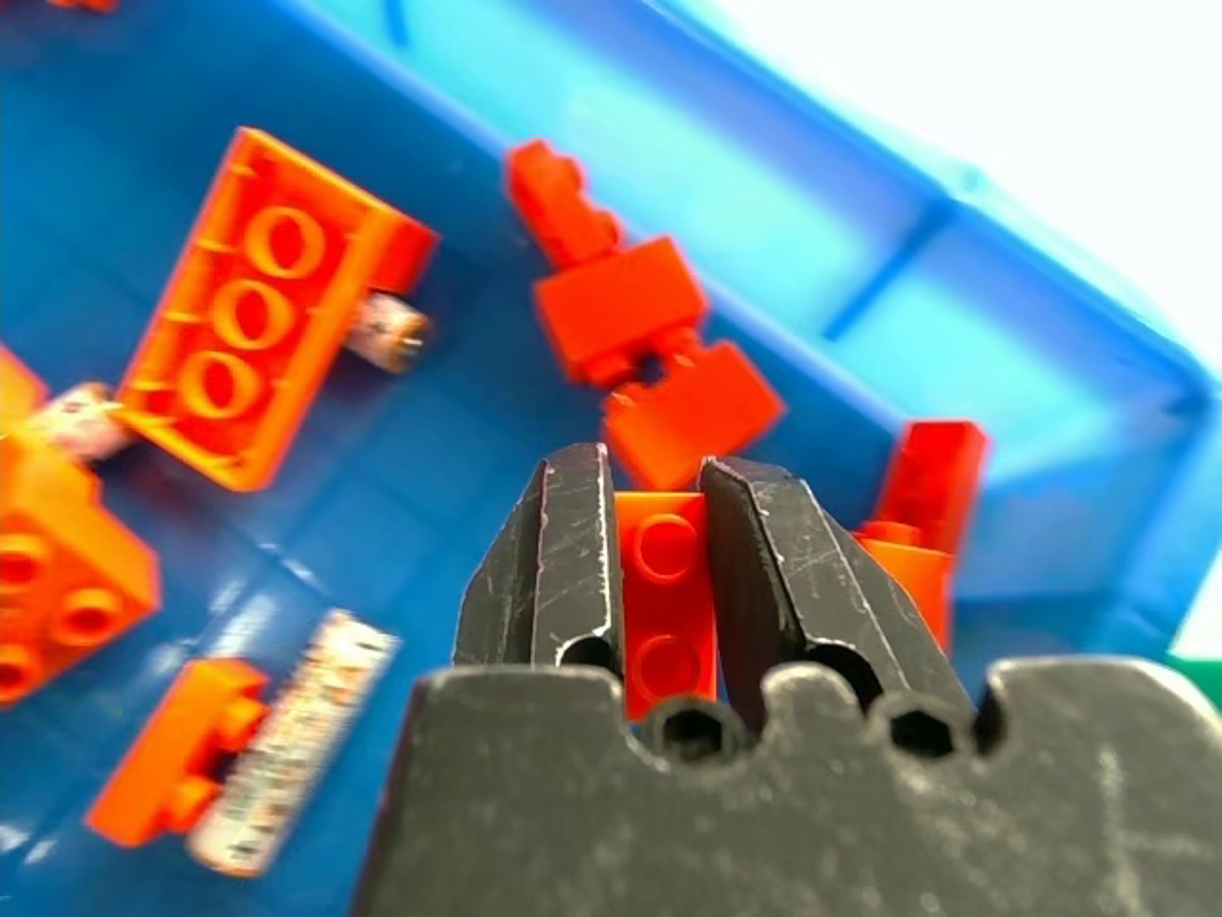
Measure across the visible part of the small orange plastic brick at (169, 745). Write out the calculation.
Real span: about 1.6 cm
Edge pixels: (143, 728), (216, 777)
Span in the image = sqrt((216 - 143)^2 + (777 - 728)^2) = 88 px
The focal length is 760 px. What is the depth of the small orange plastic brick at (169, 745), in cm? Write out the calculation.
Distance = focal length * real span / span in the image = 760 * 1.6 / 88 = 13.8 cm
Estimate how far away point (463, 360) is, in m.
0.164
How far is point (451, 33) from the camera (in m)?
0.151
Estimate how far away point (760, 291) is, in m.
0.156
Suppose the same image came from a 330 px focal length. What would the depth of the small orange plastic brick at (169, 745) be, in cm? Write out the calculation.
Distance = focal length * real span / span in the image = 330 * 1.6 / 88 = 6.0 cm
